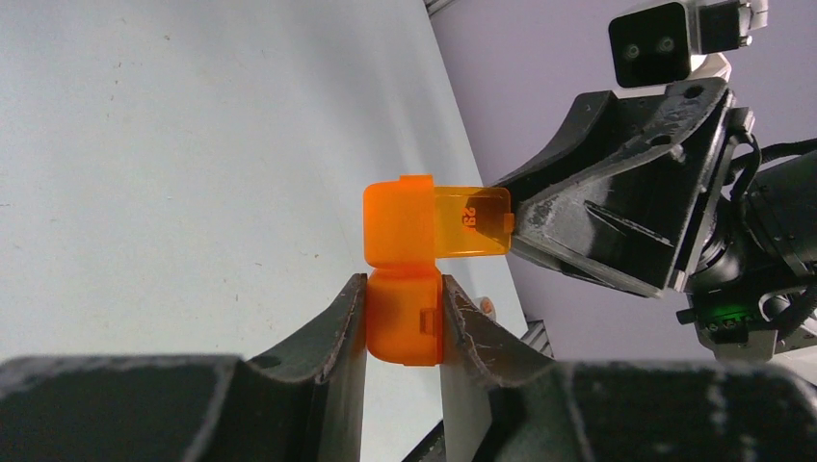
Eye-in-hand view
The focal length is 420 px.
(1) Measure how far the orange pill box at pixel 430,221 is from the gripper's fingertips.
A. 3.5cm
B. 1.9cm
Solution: A
